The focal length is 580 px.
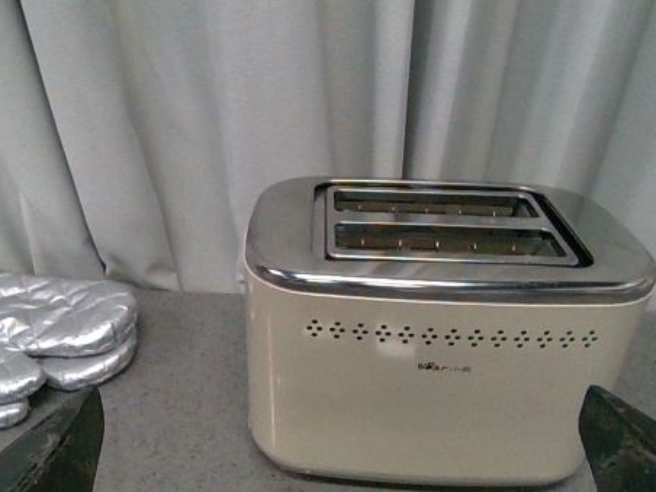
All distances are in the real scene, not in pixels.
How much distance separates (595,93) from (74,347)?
51.3cm

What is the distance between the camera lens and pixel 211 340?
1.826ft

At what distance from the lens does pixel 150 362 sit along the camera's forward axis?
20.63 inches

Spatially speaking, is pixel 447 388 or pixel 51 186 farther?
pixel 51 186

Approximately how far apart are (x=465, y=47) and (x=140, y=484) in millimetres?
446

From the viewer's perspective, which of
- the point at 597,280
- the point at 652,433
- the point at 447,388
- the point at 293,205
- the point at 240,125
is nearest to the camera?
the point at 652,433

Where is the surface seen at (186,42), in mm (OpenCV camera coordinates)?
(-129, -185, 524)

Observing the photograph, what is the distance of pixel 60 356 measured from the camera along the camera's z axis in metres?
0.486

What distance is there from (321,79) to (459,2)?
0.428 ft

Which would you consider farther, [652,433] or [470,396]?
[470,396]

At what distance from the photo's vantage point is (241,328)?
576 mm

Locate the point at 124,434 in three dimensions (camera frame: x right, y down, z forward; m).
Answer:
(-0.163, 0.151, 0.445)

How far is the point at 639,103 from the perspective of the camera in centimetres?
57.2

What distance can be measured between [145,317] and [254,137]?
217 millimetres

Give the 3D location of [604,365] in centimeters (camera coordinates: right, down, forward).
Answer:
(16.7, 7.3, 35.9)

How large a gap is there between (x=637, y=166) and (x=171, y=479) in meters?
0.520

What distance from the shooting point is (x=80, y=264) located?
0.599 m

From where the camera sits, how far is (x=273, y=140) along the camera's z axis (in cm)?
54.0

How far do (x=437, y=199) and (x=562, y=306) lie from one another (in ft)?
0.464

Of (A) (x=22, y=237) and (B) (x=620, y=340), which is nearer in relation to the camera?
(B) (x=620, y=340)

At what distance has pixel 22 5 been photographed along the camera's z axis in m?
0.463

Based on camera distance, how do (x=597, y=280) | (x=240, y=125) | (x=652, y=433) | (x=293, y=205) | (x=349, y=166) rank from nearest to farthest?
1. (x=652, y=433)
2. (x=597, y=280)
3. (x=293, y=205)
4. (x=240, y=125)
5. (x=349, y=166)

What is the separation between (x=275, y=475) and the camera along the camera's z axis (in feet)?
1.377
